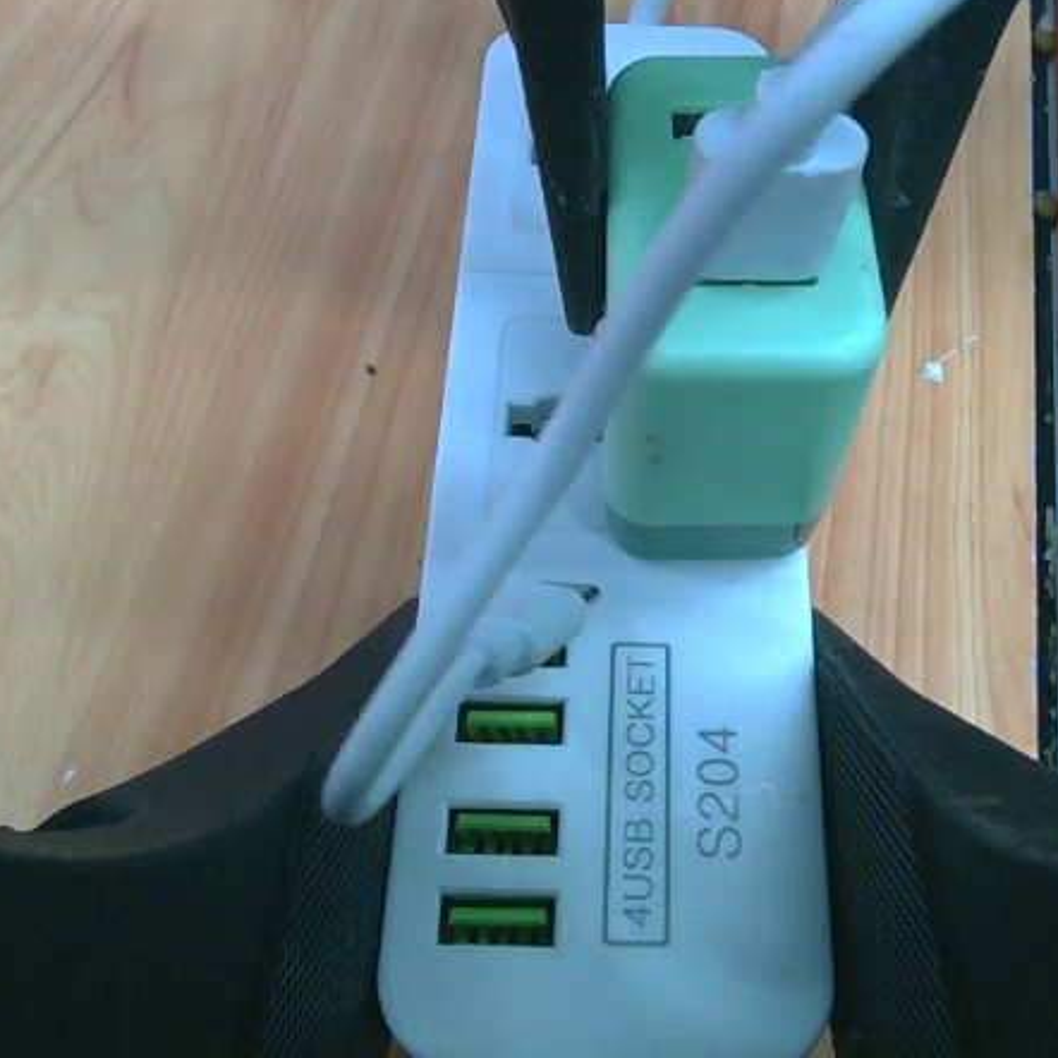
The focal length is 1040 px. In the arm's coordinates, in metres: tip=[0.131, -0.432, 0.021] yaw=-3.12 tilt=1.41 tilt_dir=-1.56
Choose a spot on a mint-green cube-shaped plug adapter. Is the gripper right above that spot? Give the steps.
Mint-green cube-shaped plug adapter: pixel (731, 429)
Spot straight below the gripper: (621, 622)
Gap right in the image: about 0.007 m
Gap up in the image: about -0.004 m
Image right, in the arm's axes = (cos(yaw), sin(yaw)) = (cos(-3.12), sin(-3.12)) = (-1.000, -0.022)
Image up, in the arm's axes = (-sin(yaw), cos(yaw)) = (0.022, -1.000)
Move = gap right * image right + gap up * image up = 0.007 * (-1.000, -0.022) + (-0.004) * (0.022, -1.000) = (-0.007, 0.004) m
Target = tip + move = (0.131, -0.432) + (-0.007, 0.004) = (0.124, -0.428) m
Distance to move = sqrt((-0.007)^2 + 0.004^2) = 0.008 m
Lined up (within 0.02 m)? 0.008 < 0.02, so yes
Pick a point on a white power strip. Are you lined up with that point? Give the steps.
White power strip: pixel (654, 932)
Spot straight below the gripper: (621, 622)
Gap right in the image: about 0.003 m
Gap up in the image: about -0.044 m
Image right, in the arm's axes = (cos(yaw), sin(yaw)) = (cos(-3.12), sin(-3.12)) = (-1.000, -0.022)
Image up, in the arm's axes = (-sin(yaw), cos(yaw)) = (0.022, -1.000)
Move = gap right * image right + gap up * image up = 0.003 * (-1.000, -0.022) + (-0.044) * (0.022, -1.000) = (-0.004, 0.044) m
Target = tip + move = (0.131, -0.432) + (-0.004, 0.044) = (0.127, -0.388) m
Distance to move = sqrt((-0.004)^2 + 0.044^2) = 0.044 m
Lined up (within 0.02 m)? 0.044 >= 0.02, so no
